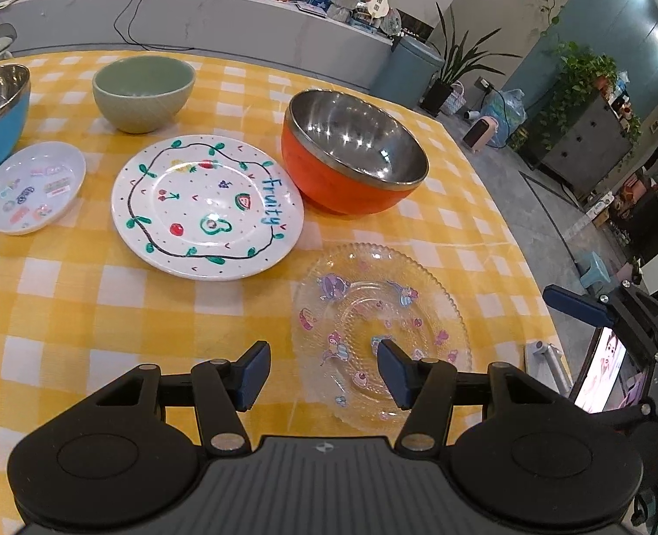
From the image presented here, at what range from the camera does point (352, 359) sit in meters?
0.203

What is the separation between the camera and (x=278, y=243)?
22.3 centimetres

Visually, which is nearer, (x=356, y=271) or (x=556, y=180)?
(x=356, y=271)

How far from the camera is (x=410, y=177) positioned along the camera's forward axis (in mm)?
262

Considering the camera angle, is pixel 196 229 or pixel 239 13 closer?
pixel 196 229

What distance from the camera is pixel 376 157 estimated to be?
0.926 ft

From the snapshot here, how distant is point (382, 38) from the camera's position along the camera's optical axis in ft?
4.358

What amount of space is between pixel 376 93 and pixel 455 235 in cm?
137.4

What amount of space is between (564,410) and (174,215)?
231 mm

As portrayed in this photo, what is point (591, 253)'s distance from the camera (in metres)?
1.449

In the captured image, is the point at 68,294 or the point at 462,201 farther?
the point at 462,201

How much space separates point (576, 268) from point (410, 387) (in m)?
2.025

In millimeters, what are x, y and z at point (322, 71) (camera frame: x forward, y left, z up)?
(1413, 27, 976)

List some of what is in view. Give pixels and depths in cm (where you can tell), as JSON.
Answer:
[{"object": "table", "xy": [62, 293], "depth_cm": 14.9}, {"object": "glass plate", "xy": [379, 328]}]

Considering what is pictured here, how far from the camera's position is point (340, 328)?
0.701ft

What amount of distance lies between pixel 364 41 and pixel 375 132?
4.638 feet

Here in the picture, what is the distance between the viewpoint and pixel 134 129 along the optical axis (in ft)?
0.742

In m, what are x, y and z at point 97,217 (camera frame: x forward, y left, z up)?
(0.186, 0.163, 0.036)
